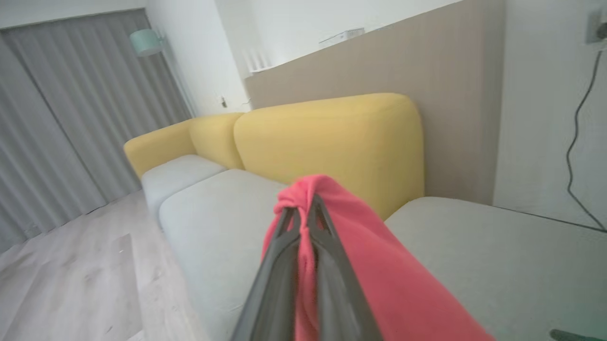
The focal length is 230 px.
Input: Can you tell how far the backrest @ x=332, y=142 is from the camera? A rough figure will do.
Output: It's about 85 cm away.
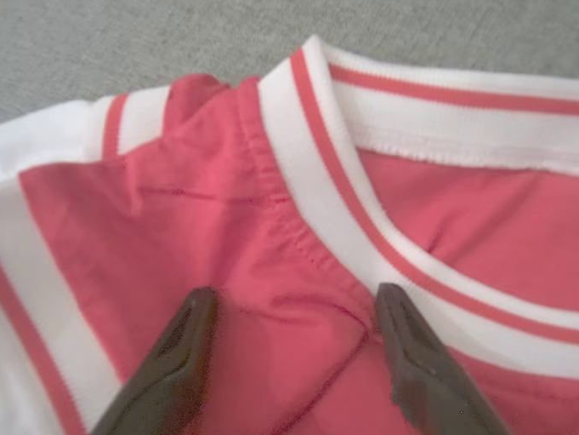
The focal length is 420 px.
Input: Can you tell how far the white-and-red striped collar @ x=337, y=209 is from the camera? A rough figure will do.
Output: It's about 10 cm away.
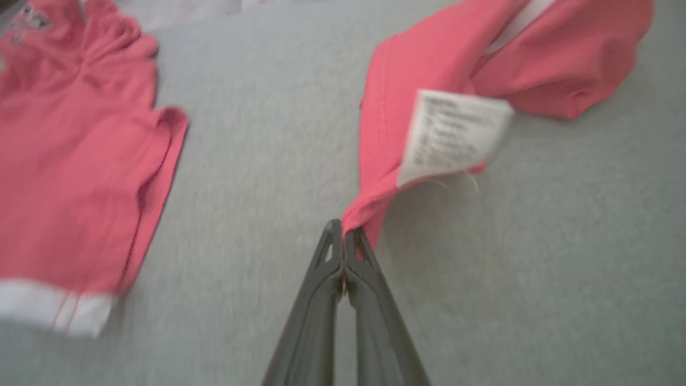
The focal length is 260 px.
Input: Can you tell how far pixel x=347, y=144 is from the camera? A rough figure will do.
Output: It's about 17 cm away.
